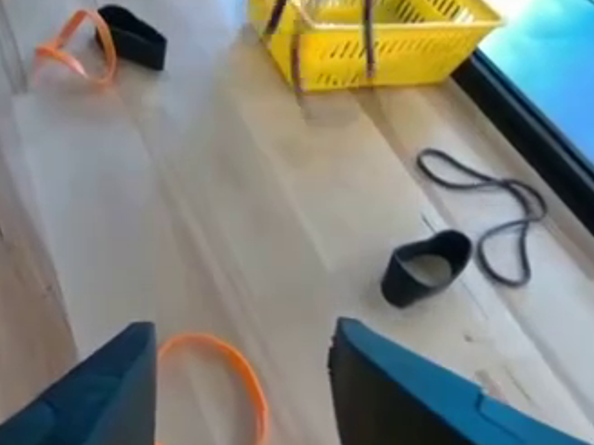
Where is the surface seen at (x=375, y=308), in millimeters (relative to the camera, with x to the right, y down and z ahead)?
(38, 43, 303)

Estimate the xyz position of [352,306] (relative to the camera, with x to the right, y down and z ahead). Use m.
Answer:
(0.026, 0.042, 0.299)

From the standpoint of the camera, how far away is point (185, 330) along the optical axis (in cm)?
26.0

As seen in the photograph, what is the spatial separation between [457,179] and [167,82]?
0.630 feet

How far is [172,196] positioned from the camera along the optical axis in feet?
1.01

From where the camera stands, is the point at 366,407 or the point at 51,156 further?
the point at 51,156

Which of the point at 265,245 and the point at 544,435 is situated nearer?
the point at 544,435

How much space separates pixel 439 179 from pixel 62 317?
9.60 inches

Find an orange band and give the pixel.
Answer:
[212, 398]

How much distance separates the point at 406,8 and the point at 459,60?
79 mm

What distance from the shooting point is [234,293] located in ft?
0.92

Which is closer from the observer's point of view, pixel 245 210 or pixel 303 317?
pixel 303 317

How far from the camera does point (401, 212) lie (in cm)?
35.5

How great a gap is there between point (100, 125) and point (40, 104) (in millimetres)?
37

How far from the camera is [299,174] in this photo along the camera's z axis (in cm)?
34.9

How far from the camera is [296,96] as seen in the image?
0.40m

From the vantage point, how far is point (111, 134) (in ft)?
1.06

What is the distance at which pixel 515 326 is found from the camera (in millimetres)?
326
